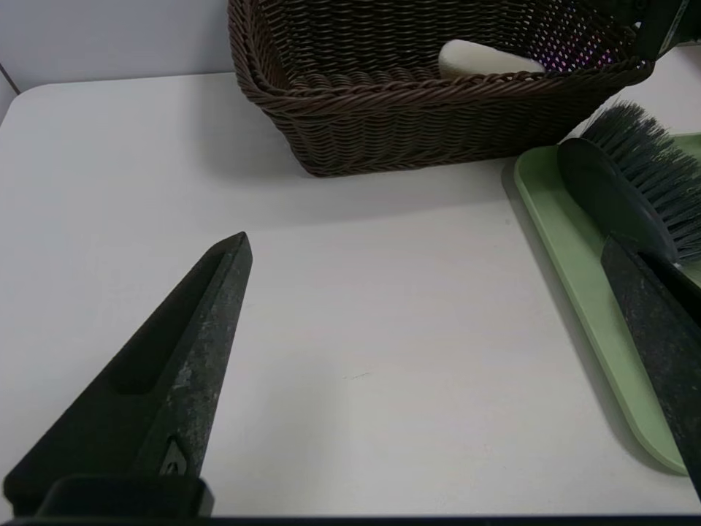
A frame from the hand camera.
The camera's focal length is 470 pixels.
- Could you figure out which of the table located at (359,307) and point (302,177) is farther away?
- Point (302,177).
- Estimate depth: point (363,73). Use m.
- Approx. 0.458 metres.
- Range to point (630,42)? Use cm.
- Approx. 33.7 centimetres.
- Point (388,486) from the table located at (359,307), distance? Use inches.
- Approx. 4.4 inches.
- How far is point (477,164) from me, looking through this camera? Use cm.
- Approx. 39.5 centimetres.
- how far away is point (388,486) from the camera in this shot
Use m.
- Approx. 0.250 metres.
